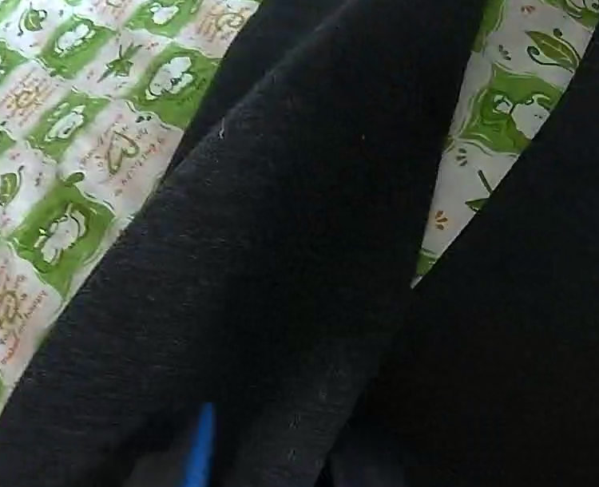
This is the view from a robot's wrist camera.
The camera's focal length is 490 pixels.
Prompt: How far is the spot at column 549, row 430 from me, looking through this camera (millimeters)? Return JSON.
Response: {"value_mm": 102}

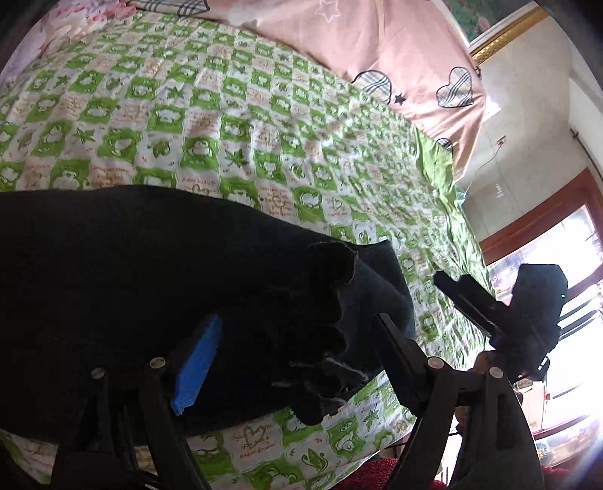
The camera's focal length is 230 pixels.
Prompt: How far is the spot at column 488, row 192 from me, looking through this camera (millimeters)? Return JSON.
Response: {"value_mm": 1483}

